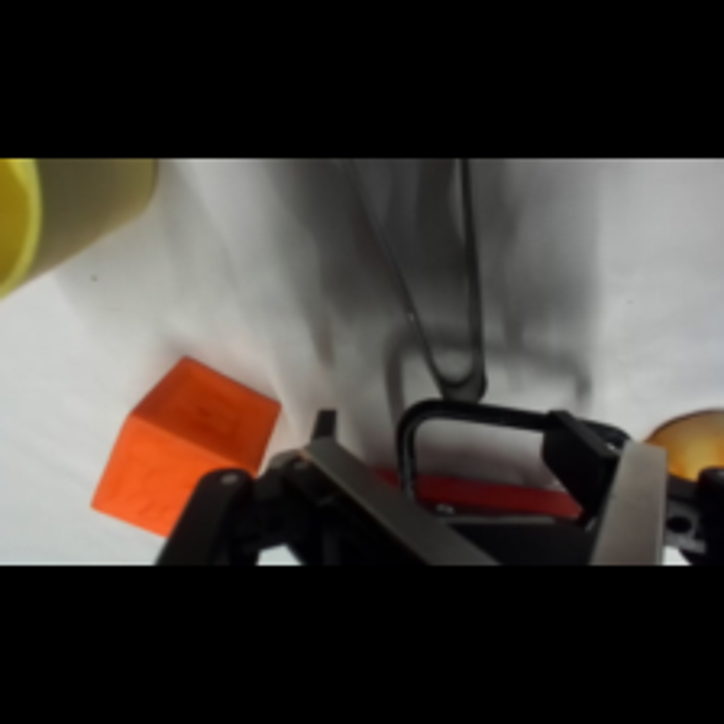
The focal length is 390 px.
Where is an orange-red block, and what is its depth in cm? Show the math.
Location: (198, 421)
Opposite edges: (151, 529), (226, 379)
Span in pixels = √((226 − 151)² + (529 − 379)²) = 168 px
Actual span ≈ 7.5 cm
Depth = focal length × actual span ÷ span in pixels = 390 × 7.5 ÷ 168 = 17.4 cm
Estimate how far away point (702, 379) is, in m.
0.200
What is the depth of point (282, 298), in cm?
18.3
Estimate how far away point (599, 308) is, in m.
0.184
